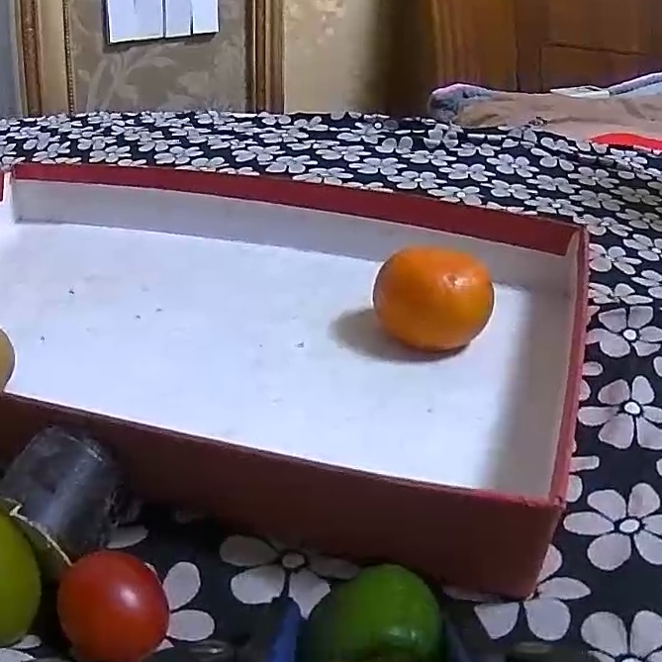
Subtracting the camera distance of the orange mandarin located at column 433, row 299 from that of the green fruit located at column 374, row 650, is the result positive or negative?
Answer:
negative
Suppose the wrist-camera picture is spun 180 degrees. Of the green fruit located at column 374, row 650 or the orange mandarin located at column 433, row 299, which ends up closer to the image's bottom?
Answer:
the orange mandarin
